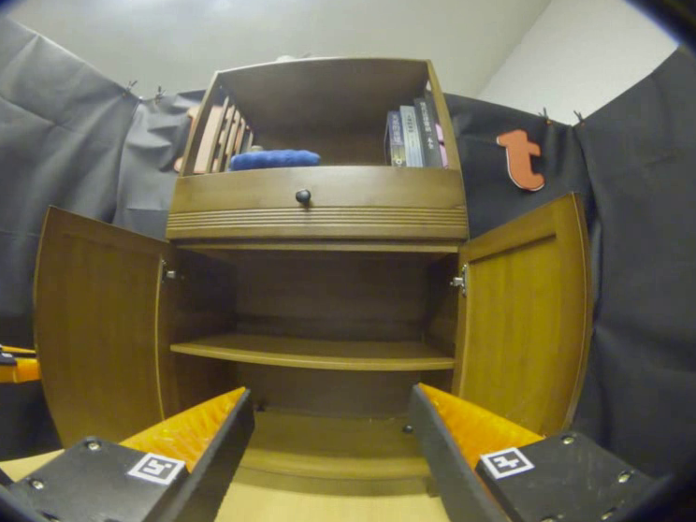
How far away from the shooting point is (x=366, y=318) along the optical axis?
807 millimetres

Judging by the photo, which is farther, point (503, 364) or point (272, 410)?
point (272, 410)

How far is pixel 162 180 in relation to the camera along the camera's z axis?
839 mm

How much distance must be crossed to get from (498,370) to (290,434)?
0.559m

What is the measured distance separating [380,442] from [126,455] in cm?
72.6

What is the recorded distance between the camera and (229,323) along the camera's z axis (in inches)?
29.57

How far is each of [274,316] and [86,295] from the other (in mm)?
552

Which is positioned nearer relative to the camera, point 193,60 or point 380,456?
point 380,456

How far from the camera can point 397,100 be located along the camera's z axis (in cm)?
78.7

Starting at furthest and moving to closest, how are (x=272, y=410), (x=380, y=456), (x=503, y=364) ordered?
(x=272, y=410), (x=380, y=456), (x=503, y=364)

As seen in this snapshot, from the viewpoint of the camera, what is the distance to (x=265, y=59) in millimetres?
1837

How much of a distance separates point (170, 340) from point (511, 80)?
259.6cm

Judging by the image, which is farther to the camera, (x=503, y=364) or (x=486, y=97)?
(x=486, y=97)

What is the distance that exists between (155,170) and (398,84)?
2.756 ft

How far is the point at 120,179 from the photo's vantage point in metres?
0.748

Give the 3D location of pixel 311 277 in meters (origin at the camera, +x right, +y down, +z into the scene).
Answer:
(-0.102, 0.052, 0.825)

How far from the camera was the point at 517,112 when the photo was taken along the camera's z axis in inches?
39.10

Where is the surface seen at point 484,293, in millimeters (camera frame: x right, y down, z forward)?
(195, 51, 394)

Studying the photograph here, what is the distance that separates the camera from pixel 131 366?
0.365m

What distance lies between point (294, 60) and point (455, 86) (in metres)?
2.248

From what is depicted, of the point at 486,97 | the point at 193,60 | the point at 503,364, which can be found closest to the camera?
the point at 503,364

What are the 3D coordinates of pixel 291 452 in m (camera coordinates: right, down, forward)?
(-0.118, 0.483, 0.531)

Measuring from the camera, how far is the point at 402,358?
537mm
